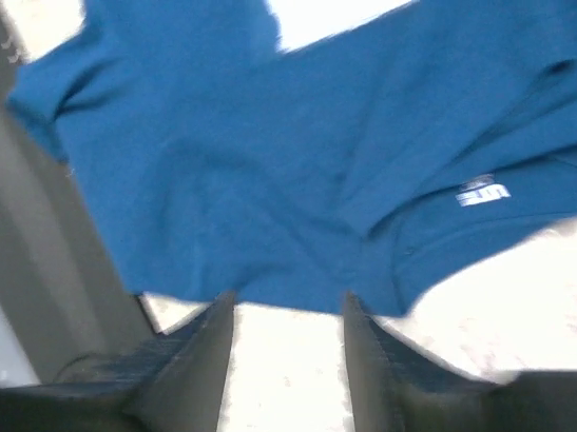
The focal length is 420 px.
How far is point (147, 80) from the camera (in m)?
0.270
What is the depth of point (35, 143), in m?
0.309
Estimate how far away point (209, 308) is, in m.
0.122
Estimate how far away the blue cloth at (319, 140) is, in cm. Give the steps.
Physical span ≈ 16.9 cm
Endpoints: (319, 42), (319, 310)
Apparent span = 310 - 42 = 268 px
Depth = focal length × physical span / apparent span = 420 × 16.9 / 268 = 26.5 cm
